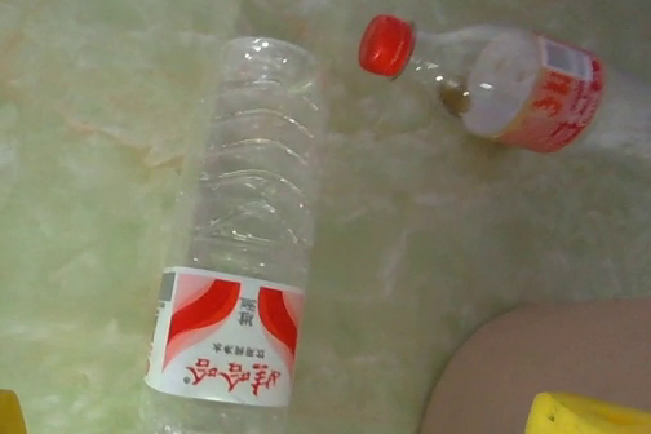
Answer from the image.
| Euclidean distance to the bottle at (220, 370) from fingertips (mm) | 103 |
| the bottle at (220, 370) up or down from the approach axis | down |
